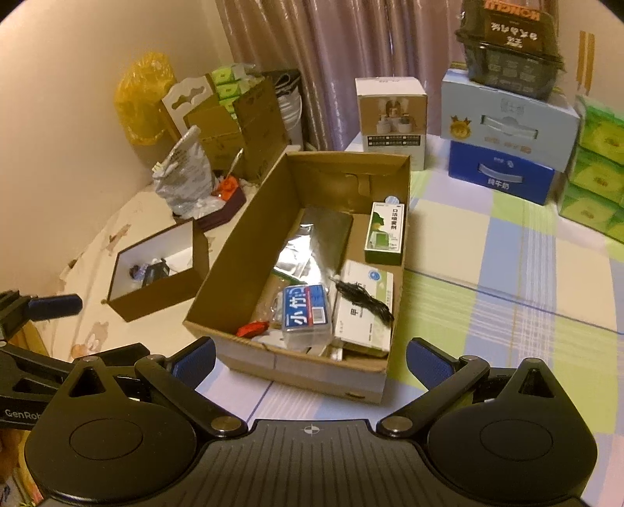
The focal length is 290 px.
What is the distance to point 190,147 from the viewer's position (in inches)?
38.96

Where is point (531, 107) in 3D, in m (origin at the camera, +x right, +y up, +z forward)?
(0.389, 0.285, 0.343)

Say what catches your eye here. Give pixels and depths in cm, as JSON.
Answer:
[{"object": "blue label", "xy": [306, 312], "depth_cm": 34.2}, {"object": "green-and-white carton", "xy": [384, 232], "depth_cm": 44.7}, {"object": "white carton", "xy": [367, 312], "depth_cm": 36.0}, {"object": "red wrapper", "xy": [252, 328], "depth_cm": 39.0}, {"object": "silver foil pouch", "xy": [312, 242], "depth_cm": 42.7}, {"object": "small white-lined box", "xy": [156, 269], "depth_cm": 90.4}]

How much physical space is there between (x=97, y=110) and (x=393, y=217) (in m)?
1.491

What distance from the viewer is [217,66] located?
1.584m

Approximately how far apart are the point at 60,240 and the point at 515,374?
5.459ft

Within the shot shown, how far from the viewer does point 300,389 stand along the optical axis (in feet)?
1.151

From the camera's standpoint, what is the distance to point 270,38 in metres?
1.372

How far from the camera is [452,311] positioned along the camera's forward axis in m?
0.378

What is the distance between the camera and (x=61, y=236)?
1.077 meters

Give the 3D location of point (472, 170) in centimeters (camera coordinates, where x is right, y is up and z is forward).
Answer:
(33.6, 20.6, 51.2)

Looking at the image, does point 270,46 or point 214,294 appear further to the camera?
point 270,46

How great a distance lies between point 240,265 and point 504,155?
0.519m

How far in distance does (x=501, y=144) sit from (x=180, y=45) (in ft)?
5.959

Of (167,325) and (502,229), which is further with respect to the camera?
(167,325)

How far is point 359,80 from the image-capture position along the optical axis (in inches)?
20.18

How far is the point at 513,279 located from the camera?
38.2 cm

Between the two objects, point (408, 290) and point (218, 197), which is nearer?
point (408, 290)
